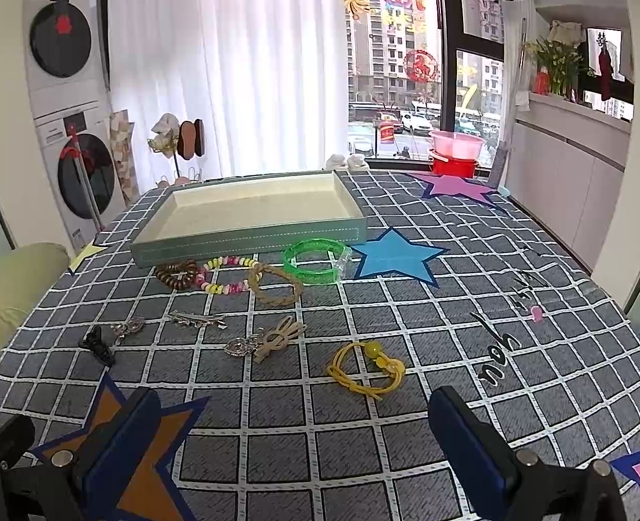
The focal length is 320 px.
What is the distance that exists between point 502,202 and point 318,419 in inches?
22.08

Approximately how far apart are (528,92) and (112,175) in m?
2.720

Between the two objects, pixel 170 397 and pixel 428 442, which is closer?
pixel 428 442

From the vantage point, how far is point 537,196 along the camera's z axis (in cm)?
167.4

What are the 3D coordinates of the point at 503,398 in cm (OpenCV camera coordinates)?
(14.1, 9.7, 19.2)

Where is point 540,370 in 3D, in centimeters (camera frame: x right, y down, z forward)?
(19.1, 8.5, 21.1)

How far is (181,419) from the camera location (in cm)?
18.3

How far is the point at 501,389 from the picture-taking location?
200 mm

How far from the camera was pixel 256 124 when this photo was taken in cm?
186.1

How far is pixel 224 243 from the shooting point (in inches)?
13.98

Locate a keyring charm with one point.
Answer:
[267, 343]

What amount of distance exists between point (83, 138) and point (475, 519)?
2011mm

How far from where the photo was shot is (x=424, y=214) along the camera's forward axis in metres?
0.466

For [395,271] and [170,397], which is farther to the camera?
[395,271]

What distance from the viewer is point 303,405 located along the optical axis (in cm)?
19.8

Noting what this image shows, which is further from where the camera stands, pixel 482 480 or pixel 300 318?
pixel 300 318

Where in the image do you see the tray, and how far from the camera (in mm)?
[249, 245], 362 mm

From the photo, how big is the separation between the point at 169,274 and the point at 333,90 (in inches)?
71.58

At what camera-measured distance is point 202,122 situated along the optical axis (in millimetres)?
1833
